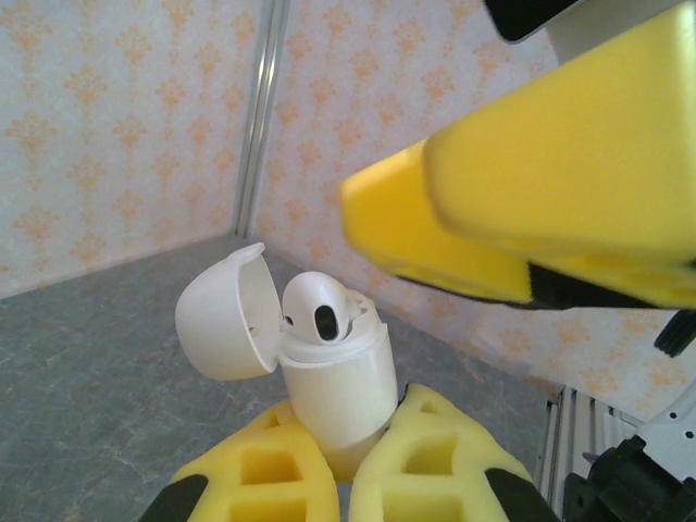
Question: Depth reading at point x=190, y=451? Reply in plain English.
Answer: Point x=190, y=451 has a depth from the camera of 446 mm.

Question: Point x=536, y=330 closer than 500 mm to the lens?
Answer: no

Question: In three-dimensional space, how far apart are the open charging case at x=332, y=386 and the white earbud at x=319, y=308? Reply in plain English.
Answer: The open charging case at x=332, y=386 and the white earbud at x=319, y=308 sit about 13 mm from each other.

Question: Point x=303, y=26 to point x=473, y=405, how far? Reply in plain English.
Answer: The Euclidean distance from point x=303, y=26 to point x=473, y=405 measures 725 mm.

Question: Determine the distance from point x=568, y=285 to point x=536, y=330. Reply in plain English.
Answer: Point x=536, y=330 lies at a distance from point x=568, y=285 of about 673 mm.

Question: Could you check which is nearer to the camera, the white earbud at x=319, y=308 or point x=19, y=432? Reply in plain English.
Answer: Between the white earbud at x=319, y=308 and point x=19, y=432, the one more in the foreground is the white earbud at x=319, y=308.

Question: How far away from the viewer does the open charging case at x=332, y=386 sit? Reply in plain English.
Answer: The open charging case at x=332, y=386 sits 70 mm from the camera.

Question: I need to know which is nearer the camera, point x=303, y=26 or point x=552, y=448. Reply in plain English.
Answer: In the depth comparison of point x=303, y=26 and point x=552, y=448, the closer one is point x=552, y=448.

